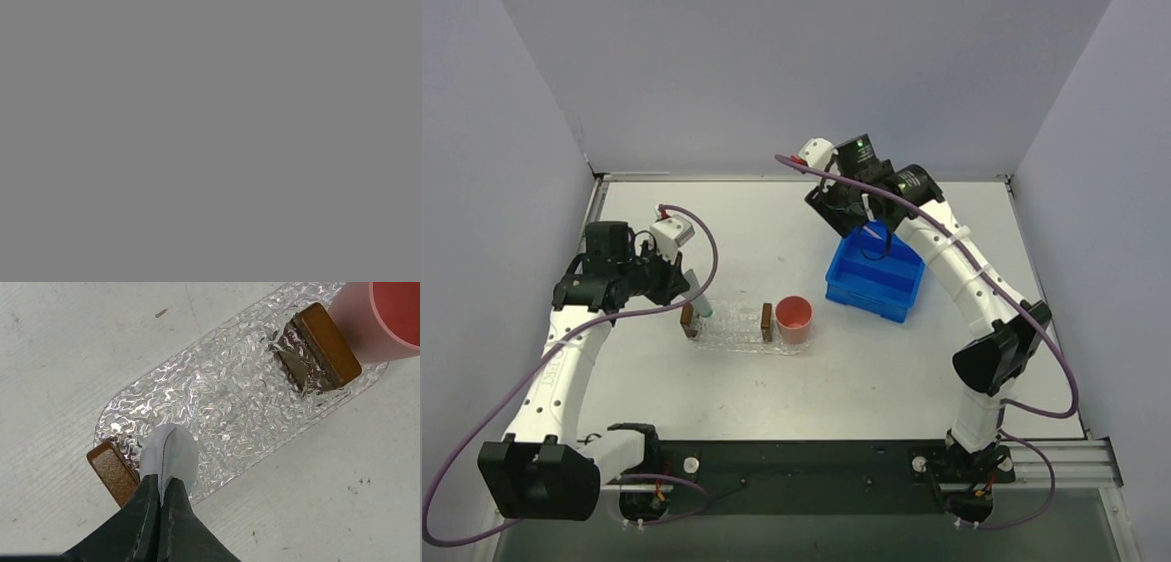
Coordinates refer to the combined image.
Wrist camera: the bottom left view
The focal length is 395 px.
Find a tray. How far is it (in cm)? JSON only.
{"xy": [229, 389], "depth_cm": 34.4}
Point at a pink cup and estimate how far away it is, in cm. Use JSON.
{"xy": [419, 288], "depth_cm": 28.8}
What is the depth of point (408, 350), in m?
0.246
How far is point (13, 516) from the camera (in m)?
0.336
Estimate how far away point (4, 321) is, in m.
0.335
